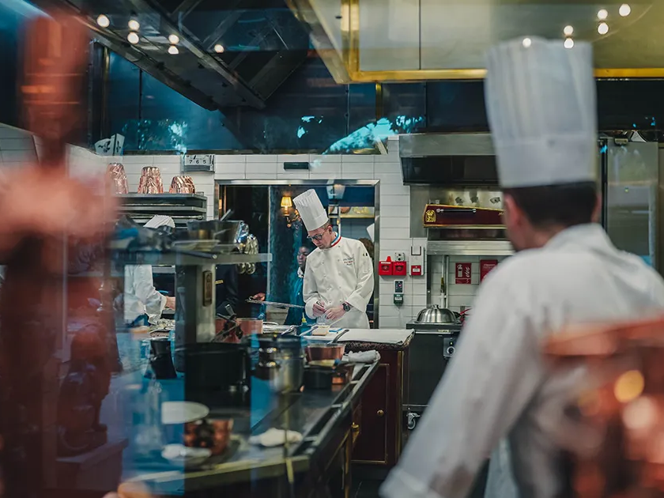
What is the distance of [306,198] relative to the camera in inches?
203

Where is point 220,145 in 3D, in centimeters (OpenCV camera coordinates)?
(-96, -89, 627)

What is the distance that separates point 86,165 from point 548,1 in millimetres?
3694

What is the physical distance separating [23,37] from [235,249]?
7.81 ft

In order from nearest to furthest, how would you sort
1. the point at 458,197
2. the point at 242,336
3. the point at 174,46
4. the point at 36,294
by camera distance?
the point at 36,294 < the point at 242,336 < the point at 174,46 < the point at 458,197

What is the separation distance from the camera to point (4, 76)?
394cm

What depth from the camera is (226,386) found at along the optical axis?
7.02ft

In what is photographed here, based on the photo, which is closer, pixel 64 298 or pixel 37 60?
pixel 64 298

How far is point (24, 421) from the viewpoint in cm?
175

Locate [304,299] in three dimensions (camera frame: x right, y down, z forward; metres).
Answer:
(-0.21, 0.39, 5.58)

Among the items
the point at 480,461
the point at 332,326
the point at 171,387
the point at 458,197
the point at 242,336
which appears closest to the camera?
the point at 480,461

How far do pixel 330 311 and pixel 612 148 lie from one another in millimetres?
2119

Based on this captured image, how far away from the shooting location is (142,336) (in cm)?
324

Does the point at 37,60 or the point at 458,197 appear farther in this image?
the point at 458,197

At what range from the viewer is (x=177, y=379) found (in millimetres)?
2453

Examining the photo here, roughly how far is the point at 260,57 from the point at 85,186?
10.8 feet

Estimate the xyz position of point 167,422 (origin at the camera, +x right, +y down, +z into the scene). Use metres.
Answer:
(-0.42, 0.44, 1.84)

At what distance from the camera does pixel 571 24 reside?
3516 mm

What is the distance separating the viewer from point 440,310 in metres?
5.16

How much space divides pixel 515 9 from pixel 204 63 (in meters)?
1.71

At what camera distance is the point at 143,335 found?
329 centimetres

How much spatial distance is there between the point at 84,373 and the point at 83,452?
0.79 ft

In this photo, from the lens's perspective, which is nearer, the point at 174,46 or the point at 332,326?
the point at 174,46
